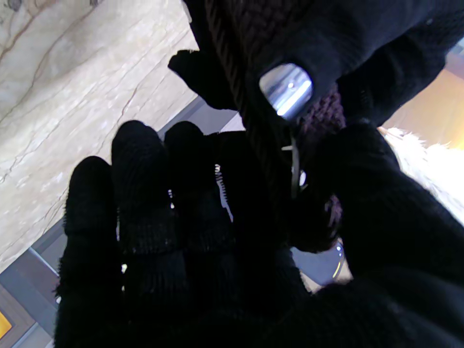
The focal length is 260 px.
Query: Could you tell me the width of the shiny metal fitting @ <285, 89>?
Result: ~1.3 cm.
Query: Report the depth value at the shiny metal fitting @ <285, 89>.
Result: ~7.7 cm.
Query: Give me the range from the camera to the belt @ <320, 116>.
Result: ~8.9 cm.
